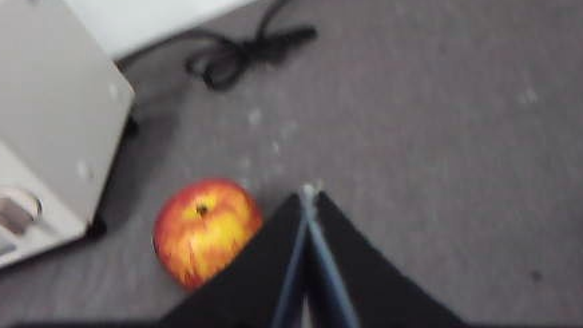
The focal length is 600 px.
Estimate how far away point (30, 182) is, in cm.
45.5
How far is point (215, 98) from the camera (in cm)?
62.5
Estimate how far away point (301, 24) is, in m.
0.670
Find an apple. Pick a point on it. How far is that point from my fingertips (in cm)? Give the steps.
Where the fingertips would meet: pixel (309, 206), depth ≈ 13.4 cm
Apple: pixel (209, 220), depth ≈ 38.7 cm
Ahead = object depth - fingertip depth = 38.7 - 13.4 = 25.3 cm
Right of the fingertips ≈ -6.5 cm
Down from the fingertips ≈ 5.8 cm
Distance = √(ahead² + right² + down²) = √(25.3² + (-6.5)² + 5.8²) = 26.8 cm
